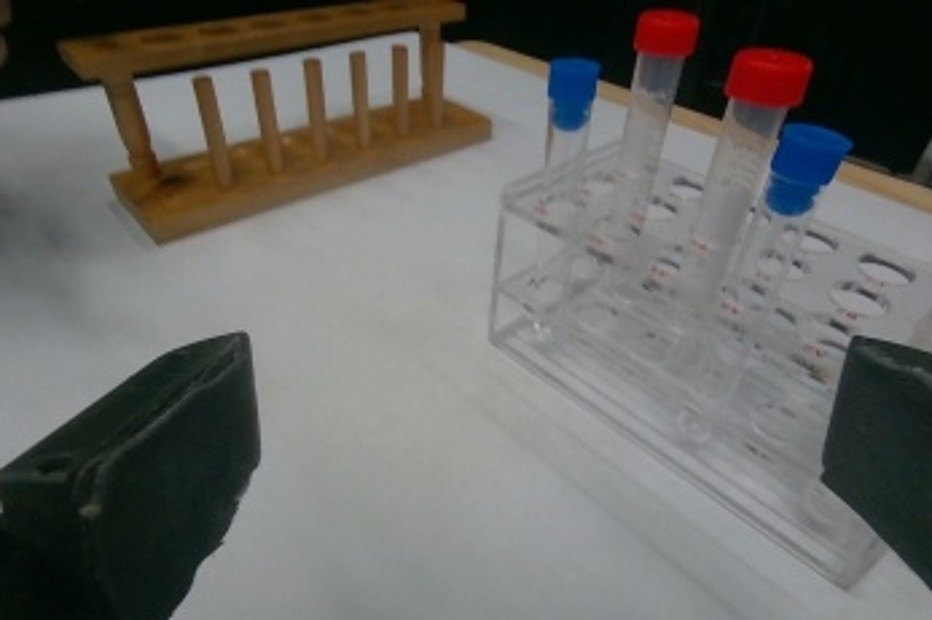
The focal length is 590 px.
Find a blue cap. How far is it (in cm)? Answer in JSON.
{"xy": [573, 73], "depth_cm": 18.2}
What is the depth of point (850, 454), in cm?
8.1
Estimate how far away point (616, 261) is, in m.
0.19
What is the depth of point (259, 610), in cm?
16.3
